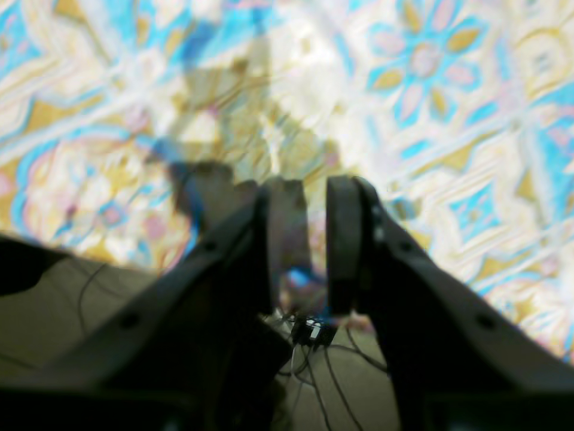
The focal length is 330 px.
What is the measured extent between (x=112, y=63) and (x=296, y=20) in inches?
3.49

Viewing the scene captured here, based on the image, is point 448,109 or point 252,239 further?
point 448,109

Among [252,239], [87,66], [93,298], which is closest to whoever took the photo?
[252,239]

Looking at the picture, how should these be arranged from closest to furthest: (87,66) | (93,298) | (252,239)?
(252,239)
(87,66)
(93,298)

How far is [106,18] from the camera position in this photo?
0.156m

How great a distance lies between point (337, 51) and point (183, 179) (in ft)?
0.326

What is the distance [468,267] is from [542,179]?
0.215 feet

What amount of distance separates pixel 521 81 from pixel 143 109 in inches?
7.64

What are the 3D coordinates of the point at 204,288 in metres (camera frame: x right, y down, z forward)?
(-0.019, 0.017, 0.077)

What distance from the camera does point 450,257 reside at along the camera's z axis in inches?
7.12

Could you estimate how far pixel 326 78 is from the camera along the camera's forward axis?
0.527ft

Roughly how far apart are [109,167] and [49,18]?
69mm

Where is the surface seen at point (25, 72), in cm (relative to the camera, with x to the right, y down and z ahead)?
(-12.0, -6.6, 16.0)

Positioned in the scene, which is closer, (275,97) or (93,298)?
(275,97)

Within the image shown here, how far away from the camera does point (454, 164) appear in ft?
0.558

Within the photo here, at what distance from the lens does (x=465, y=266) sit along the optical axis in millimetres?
182

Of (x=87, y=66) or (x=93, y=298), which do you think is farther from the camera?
(x=93, y=298)

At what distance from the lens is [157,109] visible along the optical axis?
0.163 meters

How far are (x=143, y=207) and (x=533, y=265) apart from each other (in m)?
0.226

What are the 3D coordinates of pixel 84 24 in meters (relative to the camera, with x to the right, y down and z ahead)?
(-0.092, -0.087, 0.156)

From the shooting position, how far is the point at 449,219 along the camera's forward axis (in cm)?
17.7

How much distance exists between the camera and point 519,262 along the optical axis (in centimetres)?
18.3

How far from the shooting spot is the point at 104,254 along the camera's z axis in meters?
0.177
